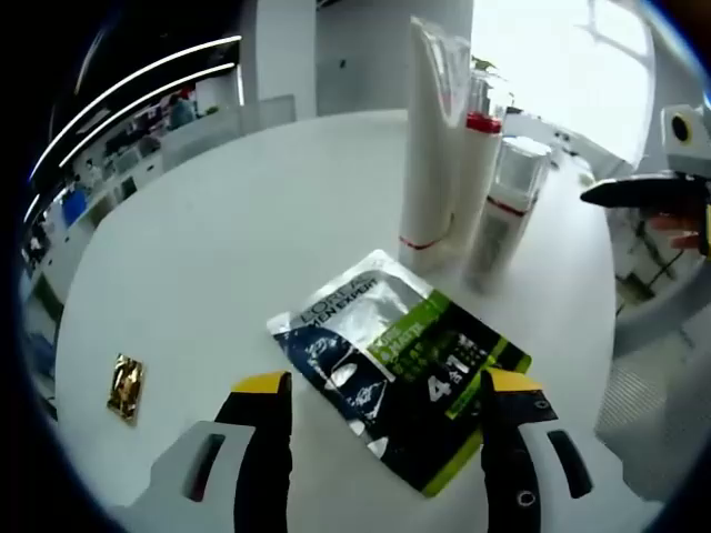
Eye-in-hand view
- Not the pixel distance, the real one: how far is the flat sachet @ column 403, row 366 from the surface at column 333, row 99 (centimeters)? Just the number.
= 328.6
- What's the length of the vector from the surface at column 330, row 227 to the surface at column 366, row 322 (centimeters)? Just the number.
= 12.6
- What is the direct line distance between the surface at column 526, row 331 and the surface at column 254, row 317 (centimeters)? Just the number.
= 21.5
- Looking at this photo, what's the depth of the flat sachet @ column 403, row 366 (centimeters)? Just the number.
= 13.8
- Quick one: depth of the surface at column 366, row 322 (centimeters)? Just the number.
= 16.0
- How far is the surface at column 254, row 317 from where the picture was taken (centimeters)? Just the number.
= 16.4
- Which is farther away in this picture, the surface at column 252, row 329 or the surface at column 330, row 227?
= surface at column 330, row 227
